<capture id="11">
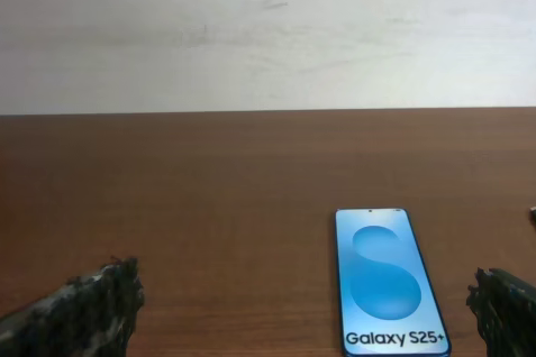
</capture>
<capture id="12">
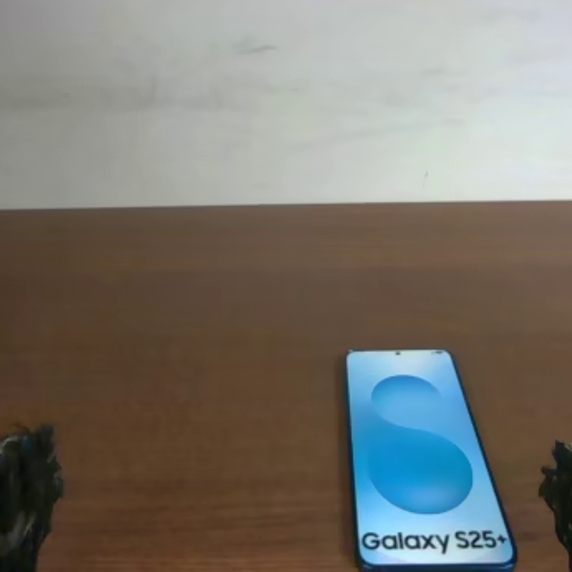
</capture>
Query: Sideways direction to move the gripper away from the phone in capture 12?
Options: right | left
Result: left
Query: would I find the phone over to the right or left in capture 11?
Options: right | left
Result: right
